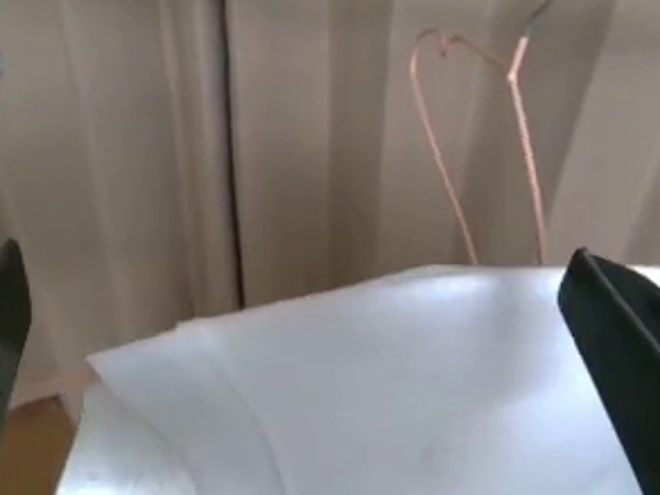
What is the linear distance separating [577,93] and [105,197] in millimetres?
623

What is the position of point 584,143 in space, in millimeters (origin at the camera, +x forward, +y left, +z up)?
(854, -278, 113)

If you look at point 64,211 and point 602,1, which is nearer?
point 602,1

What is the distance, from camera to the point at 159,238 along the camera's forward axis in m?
1.06

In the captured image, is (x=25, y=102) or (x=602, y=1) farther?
(x=25, y=102)

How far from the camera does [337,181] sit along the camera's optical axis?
3.124ft

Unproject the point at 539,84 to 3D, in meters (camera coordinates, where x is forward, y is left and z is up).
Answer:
(0.829, -0.221, 0.173)

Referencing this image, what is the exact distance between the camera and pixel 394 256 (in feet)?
3.33

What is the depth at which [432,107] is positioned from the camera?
868 millimetres

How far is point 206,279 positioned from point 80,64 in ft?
1.20

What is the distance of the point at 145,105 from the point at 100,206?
19.4 cm

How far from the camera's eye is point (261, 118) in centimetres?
90.5

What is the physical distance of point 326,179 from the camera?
0.95 m

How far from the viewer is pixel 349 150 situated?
36.26 inches

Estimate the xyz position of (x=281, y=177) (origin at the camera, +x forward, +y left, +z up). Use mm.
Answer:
(954, 66, 90)

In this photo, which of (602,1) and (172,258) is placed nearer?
(602,1)

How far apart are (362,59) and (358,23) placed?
0.04 m

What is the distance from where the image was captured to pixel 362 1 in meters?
0.80

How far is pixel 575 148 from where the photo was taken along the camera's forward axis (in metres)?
0.86

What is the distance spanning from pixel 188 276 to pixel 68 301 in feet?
0.81

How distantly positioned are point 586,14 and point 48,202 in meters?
0.75
